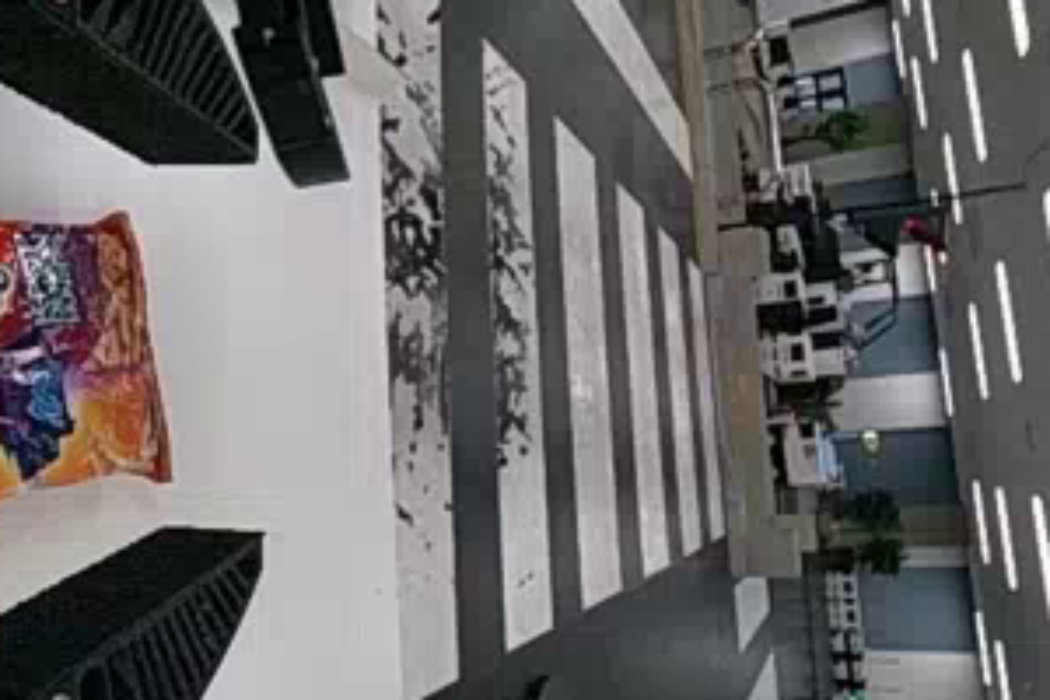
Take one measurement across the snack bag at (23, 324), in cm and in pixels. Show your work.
Real span ≈ 13.4 cm
Edge pixels: (19, 227), (32, 485)
Apparent span = √((32 − 19)² + (485 − 227)²) = 258 px
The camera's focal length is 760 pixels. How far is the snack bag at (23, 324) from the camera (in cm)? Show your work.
Depth = focal length × real span ÷ apparent span = 760 × 13.4 ÷ 258 = 39.5 cm
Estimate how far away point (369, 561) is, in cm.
71.5
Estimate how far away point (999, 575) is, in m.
9.92
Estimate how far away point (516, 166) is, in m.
3.08
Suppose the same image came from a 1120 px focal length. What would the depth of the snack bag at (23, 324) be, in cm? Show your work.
Depth = focal length × real span ÷ apparent span = 1120 × 13.4 ÷ 258 = 58.2 cm
